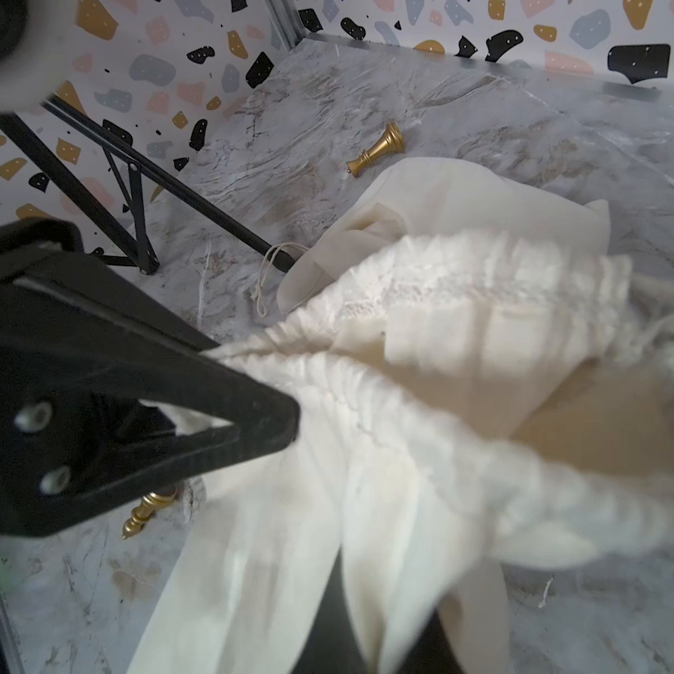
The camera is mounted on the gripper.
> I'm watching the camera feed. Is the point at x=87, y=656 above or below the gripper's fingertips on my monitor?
Below.
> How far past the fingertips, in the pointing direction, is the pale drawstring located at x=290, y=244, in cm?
~35.0 centimeters.
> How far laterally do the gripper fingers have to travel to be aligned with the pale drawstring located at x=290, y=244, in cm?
Left: 9.9 centimeters.
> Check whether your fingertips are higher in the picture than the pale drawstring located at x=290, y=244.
No.
